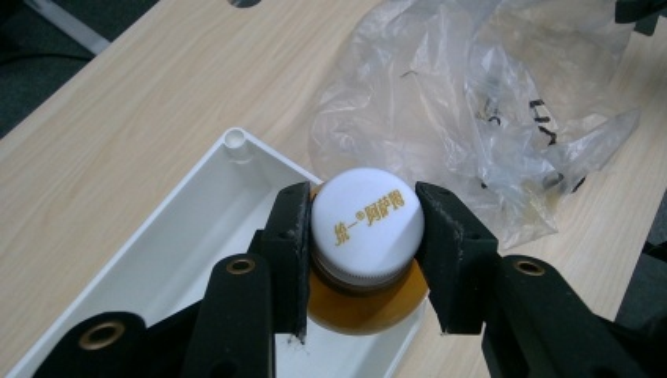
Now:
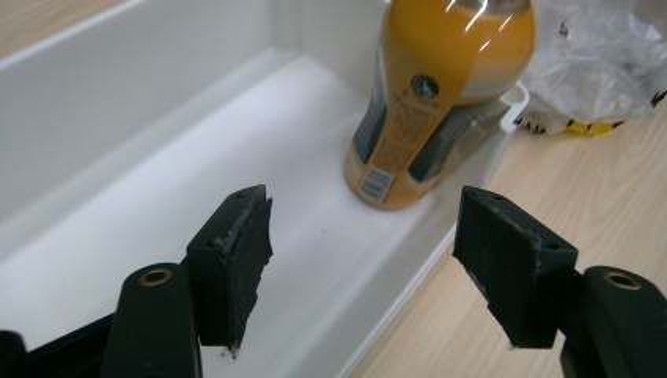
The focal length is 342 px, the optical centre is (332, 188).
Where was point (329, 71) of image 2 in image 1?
hidden
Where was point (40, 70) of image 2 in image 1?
[84, 307]
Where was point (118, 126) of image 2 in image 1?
[142, 299]
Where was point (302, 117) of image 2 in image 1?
hidden
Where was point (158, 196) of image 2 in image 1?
hidden
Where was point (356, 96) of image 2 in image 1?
hidden
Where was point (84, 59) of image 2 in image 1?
[109, 285]
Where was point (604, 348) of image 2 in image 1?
on the gripper
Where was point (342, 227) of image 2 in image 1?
[321, 347]
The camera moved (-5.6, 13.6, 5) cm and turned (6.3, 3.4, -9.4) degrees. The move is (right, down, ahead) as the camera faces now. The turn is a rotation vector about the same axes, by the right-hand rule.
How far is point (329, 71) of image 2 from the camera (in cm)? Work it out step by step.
Same point in image 1: hidden, so can't triangulate
Depth by eye: about 27.3 cm
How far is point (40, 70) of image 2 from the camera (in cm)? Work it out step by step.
Same point in image 1: (84, 307)
Lens distortion: small
Corrected for the turn = (84, 307) rotated by (-6.3, -3.4, 9.4) degrees = (19, 309)
Parallax in y = 309 - 70 = 239 px
Pixels from centre = 309 - 188 = 121 px
Depth = (focal length * move down - pixels from centre * move ahead) / parallax = (342 * 13.6 - 121 * 5) / 239 = (4651.2 - 605) / 239 = 4046.2 / 239 = 16.9 cm
